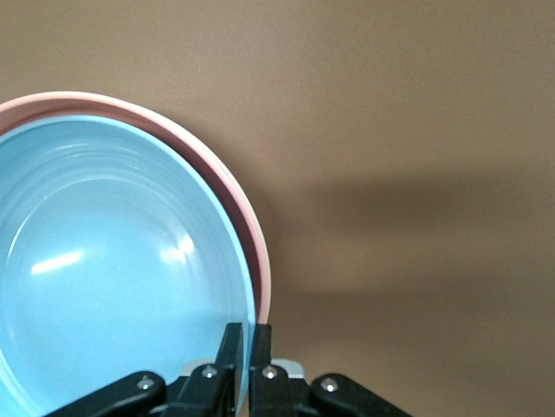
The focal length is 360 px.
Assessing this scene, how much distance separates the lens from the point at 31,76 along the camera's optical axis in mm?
210

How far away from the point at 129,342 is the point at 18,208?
9.1cm

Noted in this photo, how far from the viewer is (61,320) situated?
19.0 centimetres

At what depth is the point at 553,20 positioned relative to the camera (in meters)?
0.180

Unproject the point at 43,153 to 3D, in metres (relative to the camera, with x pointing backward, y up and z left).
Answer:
(-0.176, 0.027, 0.116)

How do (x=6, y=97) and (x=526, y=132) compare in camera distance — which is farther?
(x=6, y=97)

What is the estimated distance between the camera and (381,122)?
0.645 ft

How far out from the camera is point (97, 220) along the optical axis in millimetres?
185

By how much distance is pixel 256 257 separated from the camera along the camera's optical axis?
182mm

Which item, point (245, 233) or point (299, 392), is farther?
point (245, 233)

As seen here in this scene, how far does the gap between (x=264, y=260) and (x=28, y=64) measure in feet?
0.591

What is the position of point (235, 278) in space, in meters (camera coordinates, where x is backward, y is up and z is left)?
(-0.175, -0.034, 0.020)

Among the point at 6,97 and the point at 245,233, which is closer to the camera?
the point at 245,233

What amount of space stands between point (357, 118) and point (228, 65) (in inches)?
3.03

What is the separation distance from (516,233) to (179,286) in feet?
0.607

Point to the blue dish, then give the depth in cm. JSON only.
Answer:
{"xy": [94, 270], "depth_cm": 18.8}

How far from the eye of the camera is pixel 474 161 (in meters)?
0.195

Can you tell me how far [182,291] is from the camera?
0.184 metres
